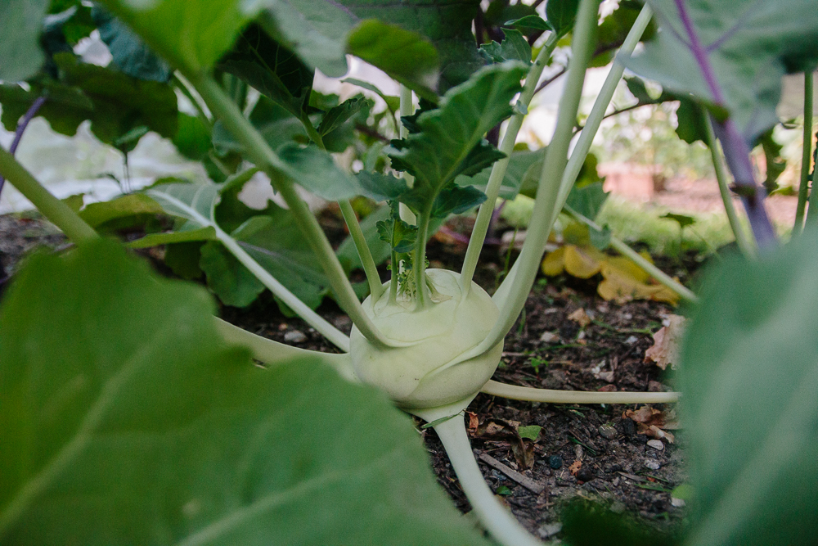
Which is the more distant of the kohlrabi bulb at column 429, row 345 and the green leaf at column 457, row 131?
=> The kohlrabi bulb.
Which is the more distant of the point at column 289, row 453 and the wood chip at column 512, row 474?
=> The wood chip at column 512, row 474.
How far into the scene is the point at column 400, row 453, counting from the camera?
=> 18.0 cm.
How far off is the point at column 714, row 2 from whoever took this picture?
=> 20.9 cm.
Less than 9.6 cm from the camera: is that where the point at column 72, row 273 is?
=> No.
